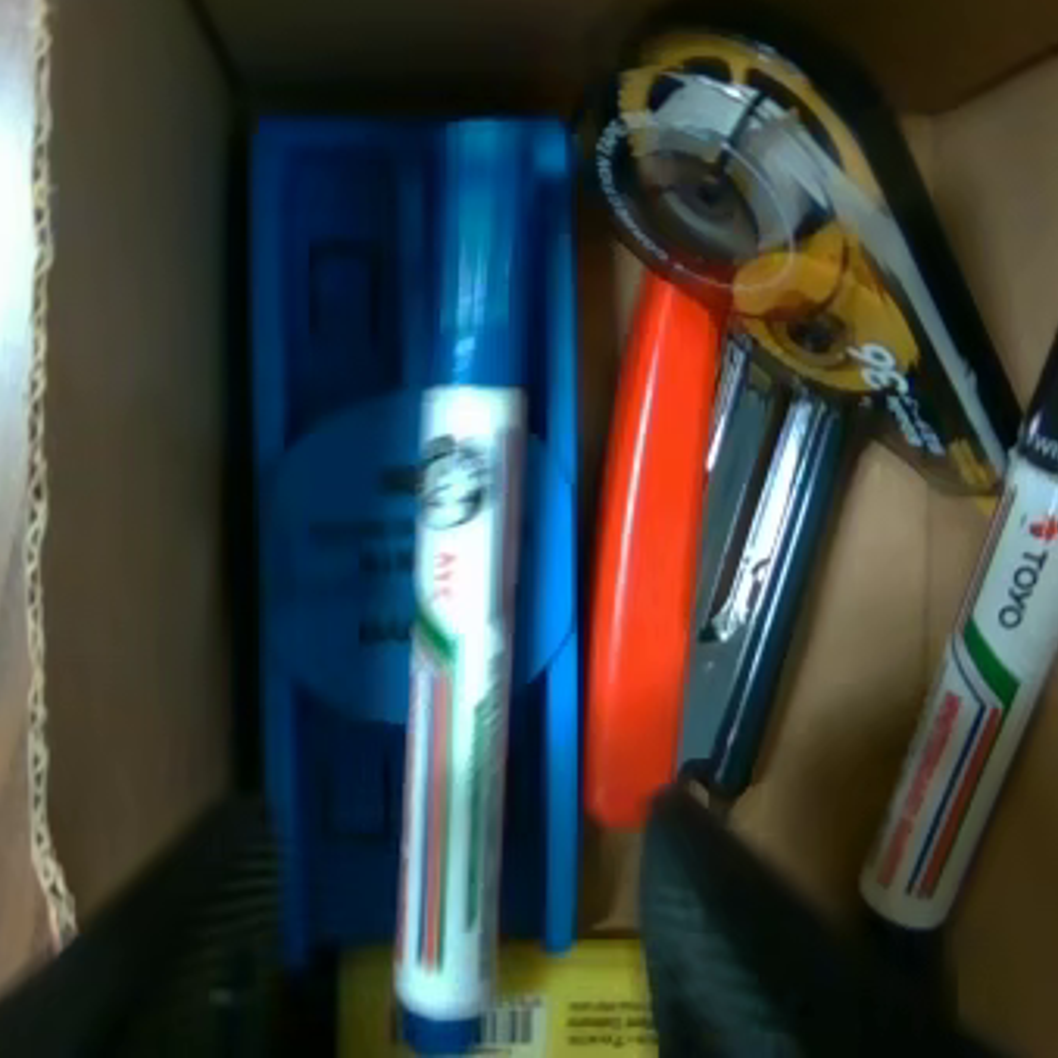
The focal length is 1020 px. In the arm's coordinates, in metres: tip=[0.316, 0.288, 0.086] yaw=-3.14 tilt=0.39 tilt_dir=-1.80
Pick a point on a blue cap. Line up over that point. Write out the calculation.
Blue cap: pixel (491, 148)
Where the gripper would land: (416, 710)
Offset right in the picture ≈ 0.010 m
Offset up in the picture ≈ 0.082 m
Picture right, in the arm's axes = (cos(yaw), sin(yaw)) = (cos(-3.14), sin(-3.14)) = (-1.000, -0.002)
Picture up, in the arm's axes = (-sin(yaw), cos(yaw)) = (0.002, -1.000)
Move = offset right × picture right + offset up × picture up = 0.010 × (-1.000, -0.002) + 0.082 × (0.002, -1.000) = (-0.010, -0.082) m
Goal = tip + move = (0.316, 0.288) + (-0.010, -0.082) = (0.306, 0.206) m
Distance to move = √((-0.010)² + (-0.082)²) = 0.083 m
Lined up before moving (within 0.02 m)? 0.083 ≥ 0.02, so no
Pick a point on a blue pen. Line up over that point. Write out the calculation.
Blue pen: pixel (475, 404)
Where the gripper would land: (416, 710)
Offset right in the picture ≈ 0.008 m
Offset up in the picture ≈ 0.045 m
Picture right, in the arm's axes = (cos(yaw), sin(yaw)) = (cos(-3.14), sin(-3.14)) = (-1.000, -0.002)
Picture up, in the arm's axes = (-sin(yaw), cos(yaw)) = (0.002, -1.000)
Move = offset right × picture right + offset up × picture up = 0.008 × (-1.000, -0.002) + 0.045 × (0.002, -1.000) = (-0.008, -0.045) m
Goal = tip + move = (0.316, 0.288) + (-0.008, -0.045) = (0.308, 0.243) m
Distance to move = √((-0.008)² + (-0.045)²) = 0.046 m
Lined up before moving (within 0.02 m)? 0.046 ≥ 0.02, so no
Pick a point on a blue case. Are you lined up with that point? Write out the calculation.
Blue case: pixel (344, 173)
Where the gripper would land: (416, 710)
Offset right in the picture ≈ -0.011 m
Offset up in the picture ≈ 0.083 m
Picture right, in the arm's axes = (cos(yaw), sin(yaw)) = (cos(-3.14), sin(-3.14)) = (-1.000, -0.002)
Picture up, in the arm's axes = (-sin(yaw), cos(yaw)) = (0.002, -1.000)
Move = offset right × picture right + offset up × picture up = -0.011 × (-1.000, -0.002) + 0.083 × (0.002, -1.000) = (0.011, -0.083) m
Goal = tip + move = (0.316, 0.288) + (0.011, -0.083) = (0.327, 0.205) m
Distance to move = √(0.011² + (-0.083)²) = 0.084 m
Lined up (within 0.02 m)? 0.084 ≥ 0.02, so no
